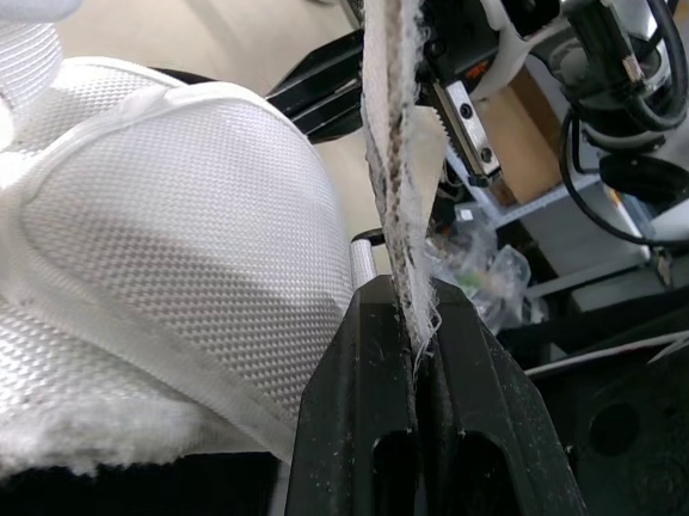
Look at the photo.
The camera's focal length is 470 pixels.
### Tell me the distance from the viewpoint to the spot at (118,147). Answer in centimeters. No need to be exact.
9 cm.

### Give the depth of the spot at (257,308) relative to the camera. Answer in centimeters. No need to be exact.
8 cm.

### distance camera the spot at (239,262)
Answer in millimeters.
87 mm.

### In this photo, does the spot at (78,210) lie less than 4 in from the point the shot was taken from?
Yes.

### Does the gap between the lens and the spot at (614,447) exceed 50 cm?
No.

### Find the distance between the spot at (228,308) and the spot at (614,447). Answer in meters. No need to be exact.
0.25 m.

